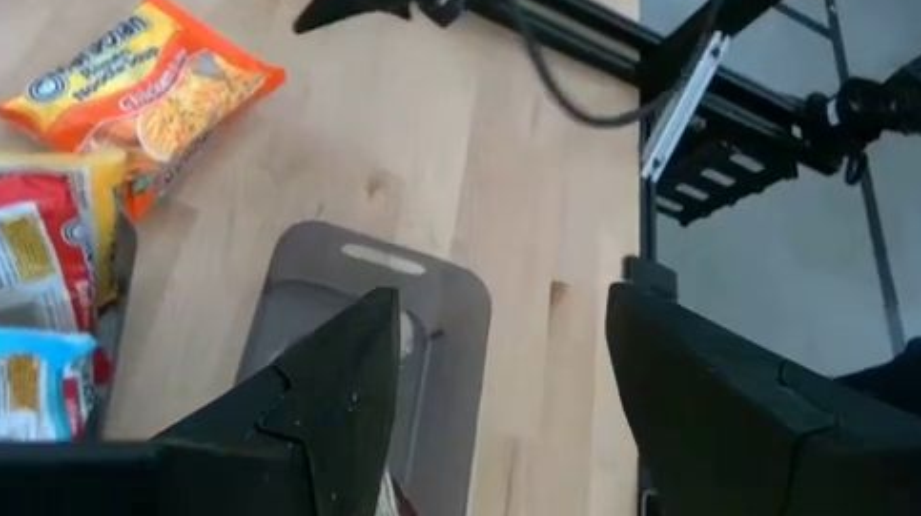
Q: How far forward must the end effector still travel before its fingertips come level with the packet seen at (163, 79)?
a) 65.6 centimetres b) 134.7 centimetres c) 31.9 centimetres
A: c)
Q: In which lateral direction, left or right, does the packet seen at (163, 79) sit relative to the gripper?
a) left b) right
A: a)
